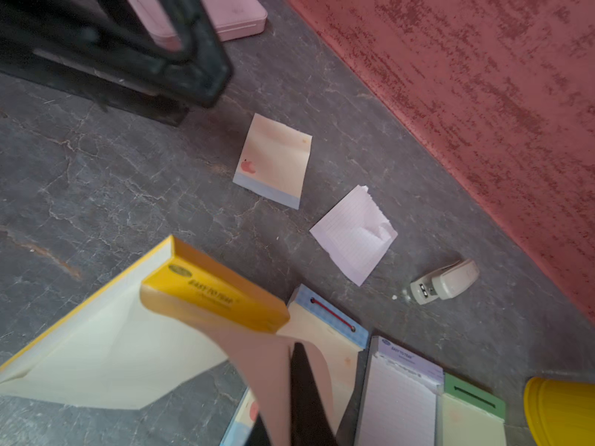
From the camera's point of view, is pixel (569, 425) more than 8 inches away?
yes
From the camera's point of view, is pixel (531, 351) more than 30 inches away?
no
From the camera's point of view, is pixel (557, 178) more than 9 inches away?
yes
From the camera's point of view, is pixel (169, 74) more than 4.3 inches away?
no
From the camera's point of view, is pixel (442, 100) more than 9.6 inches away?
yes
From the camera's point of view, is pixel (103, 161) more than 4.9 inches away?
yes
